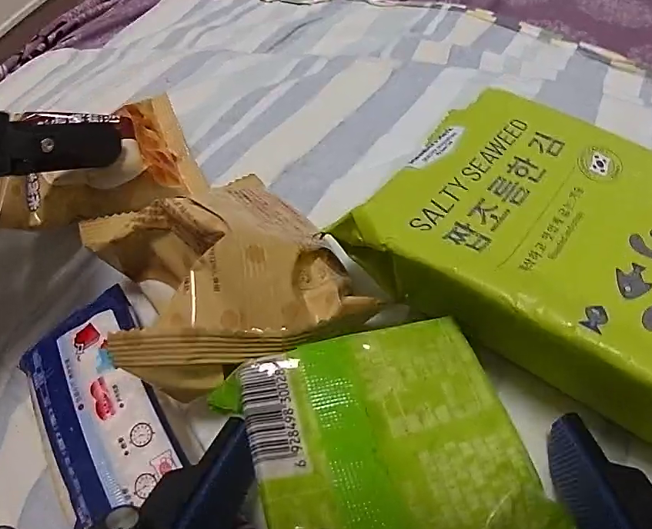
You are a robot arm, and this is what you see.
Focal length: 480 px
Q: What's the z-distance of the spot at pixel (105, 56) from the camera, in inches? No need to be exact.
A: About 17 in from the camera.
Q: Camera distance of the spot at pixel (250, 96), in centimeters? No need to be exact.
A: 27 cm, roughly.
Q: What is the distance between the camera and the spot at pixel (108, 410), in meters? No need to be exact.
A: 0.12 m, roughly.
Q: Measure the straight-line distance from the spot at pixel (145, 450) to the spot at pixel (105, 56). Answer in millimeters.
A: Best guess: 447 mm.
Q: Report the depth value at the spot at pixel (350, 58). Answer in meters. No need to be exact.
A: It's 0.29 m away.
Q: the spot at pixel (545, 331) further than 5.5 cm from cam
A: Yes
